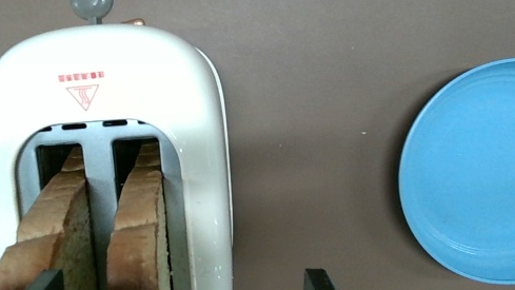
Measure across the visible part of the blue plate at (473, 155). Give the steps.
Actual size ≈ 18.4 cm
Edges: (471, 71), (471, 277)
Size in the image = 277 - 71 = 206 px
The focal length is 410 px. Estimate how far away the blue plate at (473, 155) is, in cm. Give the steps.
Distance = focal length · actual size / size in the image = 410 · 18.4 / 206 = 36.6 cm
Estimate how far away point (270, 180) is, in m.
0.38
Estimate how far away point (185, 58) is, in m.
0.22
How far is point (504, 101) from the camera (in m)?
0.36
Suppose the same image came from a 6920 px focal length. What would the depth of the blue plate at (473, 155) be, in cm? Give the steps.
Distance = focal length · actual size / size in the image = 6920 · 18.4 / 206 = 618.1 cm
